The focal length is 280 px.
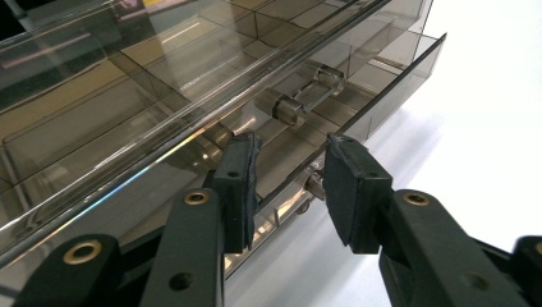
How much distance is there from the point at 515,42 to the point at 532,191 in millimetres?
182

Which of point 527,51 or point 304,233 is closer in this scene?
point 304,233

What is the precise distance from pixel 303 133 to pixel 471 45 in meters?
0.21

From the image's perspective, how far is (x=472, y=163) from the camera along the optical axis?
0.592 feet

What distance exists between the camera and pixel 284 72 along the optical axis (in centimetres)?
10.1

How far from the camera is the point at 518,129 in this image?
195 mm

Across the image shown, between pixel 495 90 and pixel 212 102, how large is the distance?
246 mm

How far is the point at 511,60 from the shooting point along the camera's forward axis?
248 mm

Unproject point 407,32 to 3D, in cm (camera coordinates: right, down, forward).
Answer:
(8.4, -7.3, 16.8)

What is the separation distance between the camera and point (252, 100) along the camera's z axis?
0.317 feet

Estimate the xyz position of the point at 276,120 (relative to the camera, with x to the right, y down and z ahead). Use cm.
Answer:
(0.3, -1.3, 11.0)

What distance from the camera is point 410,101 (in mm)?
222

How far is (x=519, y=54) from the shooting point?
0.25 m

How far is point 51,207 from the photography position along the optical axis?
6.2cm

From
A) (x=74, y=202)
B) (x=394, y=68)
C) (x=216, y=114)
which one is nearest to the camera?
(x=74, y=202)

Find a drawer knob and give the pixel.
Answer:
(311, 186)

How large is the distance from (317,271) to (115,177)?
118mm

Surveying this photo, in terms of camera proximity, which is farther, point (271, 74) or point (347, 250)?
point (347, 250)
